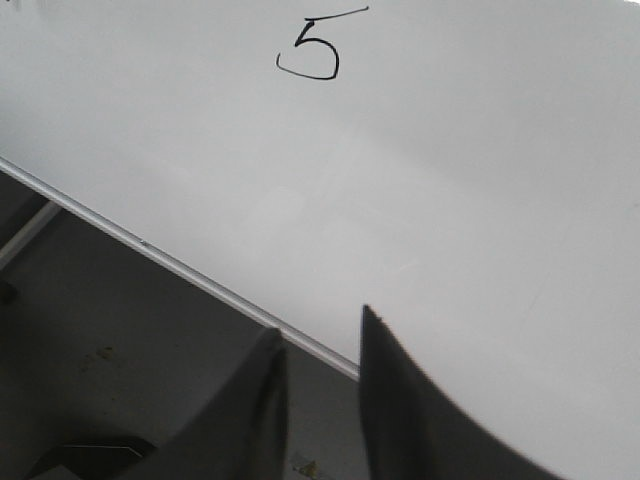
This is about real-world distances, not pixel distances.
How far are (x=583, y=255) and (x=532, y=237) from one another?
34 mm

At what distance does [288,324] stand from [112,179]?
0.23 metres

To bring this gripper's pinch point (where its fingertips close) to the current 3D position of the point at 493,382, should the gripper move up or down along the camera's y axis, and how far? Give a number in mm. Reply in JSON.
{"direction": "down", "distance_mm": 97}

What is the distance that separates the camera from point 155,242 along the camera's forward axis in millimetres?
518

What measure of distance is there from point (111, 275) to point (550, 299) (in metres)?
1.12

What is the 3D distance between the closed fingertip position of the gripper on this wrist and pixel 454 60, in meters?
0.27

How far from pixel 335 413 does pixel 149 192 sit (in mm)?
778

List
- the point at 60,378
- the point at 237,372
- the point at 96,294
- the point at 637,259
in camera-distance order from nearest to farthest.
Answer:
1. the point at 237,372
2. the point at 637,259
3. the point at 60,378
4. the point at 96,294

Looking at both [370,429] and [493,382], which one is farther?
[493,382]

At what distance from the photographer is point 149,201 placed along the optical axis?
1.636 feet

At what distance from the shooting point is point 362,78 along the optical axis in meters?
0.36

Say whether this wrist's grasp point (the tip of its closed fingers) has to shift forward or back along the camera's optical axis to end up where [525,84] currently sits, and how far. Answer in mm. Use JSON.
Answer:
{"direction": "forward", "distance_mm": 197}

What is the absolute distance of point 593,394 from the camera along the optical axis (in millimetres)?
379

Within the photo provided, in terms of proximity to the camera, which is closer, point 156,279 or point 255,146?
point 255,146

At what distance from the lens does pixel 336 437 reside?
1.07m

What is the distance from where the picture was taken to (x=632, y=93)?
0.29m

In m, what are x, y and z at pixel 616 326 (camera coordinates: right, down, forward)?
(0.211, 0.069, 0.350)

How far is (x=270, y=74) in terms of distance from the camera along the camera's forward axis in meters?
0.39

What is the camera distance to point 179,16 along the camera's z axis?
40.0 cm

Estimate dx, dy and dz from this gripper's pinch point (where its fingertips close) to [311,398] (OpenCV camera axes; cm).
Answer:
(-1.5, 35.0, 99.4)

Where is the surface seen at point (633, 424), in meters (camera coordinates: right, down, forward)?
(0.239, 0.148, 0.374)

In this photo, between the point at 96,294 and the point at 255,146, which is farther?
the point at 96,294

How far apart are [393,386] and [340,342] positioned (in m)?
0.39

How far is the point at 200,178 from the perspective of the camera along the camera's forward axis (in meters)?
0.46

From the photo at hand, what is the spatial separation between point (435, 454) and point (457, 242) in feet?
1.07

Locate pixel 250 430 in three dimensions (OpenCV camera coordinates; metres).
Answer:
(-0.010, 0.030, 0.073)

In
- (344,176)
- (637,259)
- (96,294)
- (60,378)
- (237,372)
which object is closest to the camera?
(237,372)
